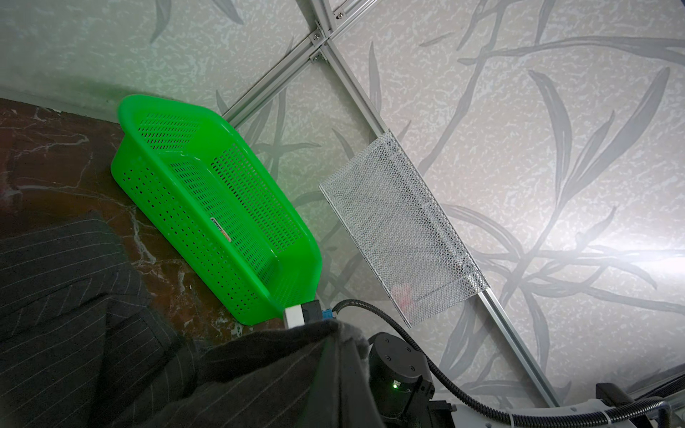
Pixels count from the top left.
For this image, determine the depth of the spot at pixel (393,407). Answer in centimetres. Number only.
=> 24.8
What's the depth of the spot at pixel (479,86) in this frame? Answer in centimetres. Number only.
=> 53.0
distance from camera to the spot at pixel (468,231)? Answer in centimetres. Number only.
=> 56.8
